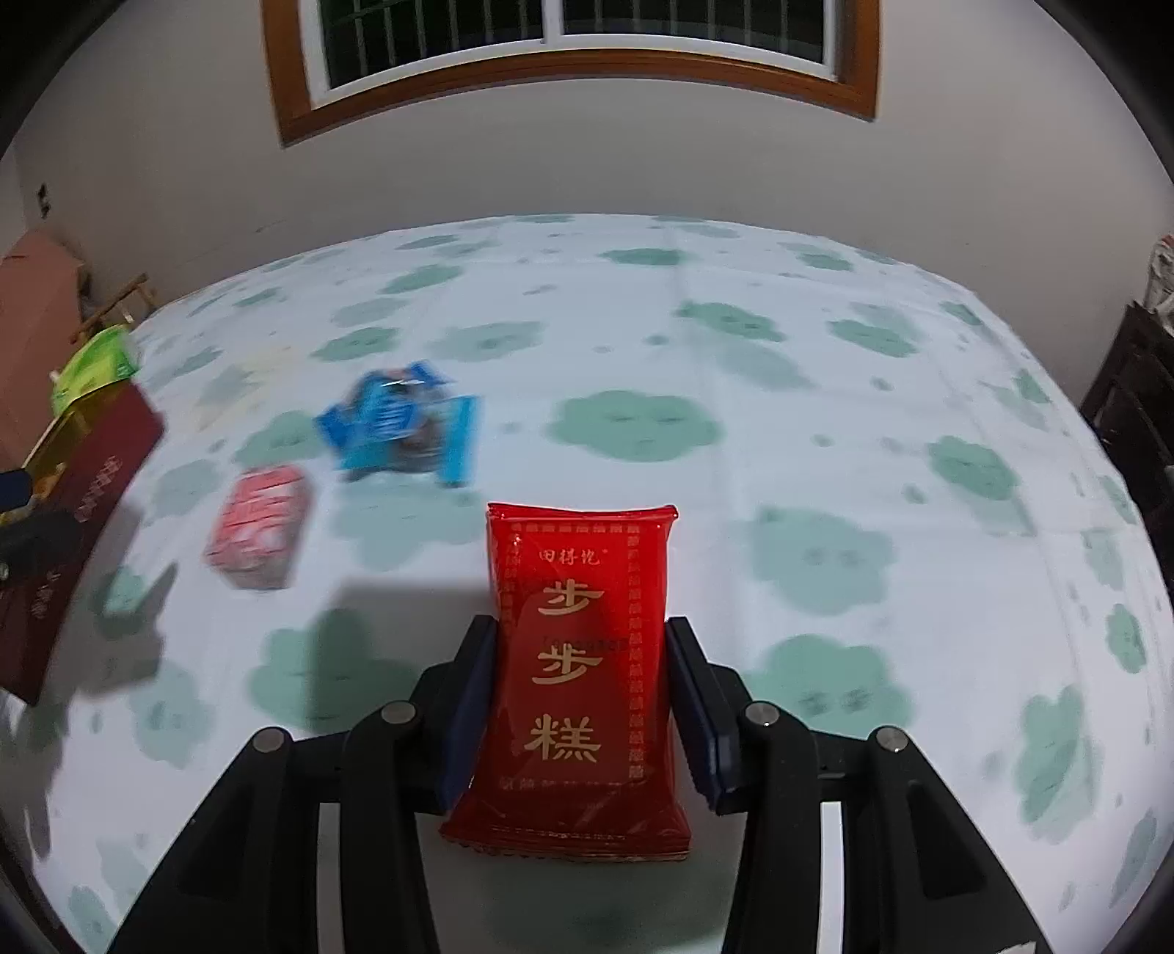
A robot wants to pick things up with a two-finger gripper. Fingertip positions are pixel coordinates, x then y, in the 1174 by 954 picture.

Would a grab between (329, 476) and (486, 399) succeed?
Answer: Yes

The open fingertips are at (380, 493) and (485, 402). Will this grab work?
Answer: Yes

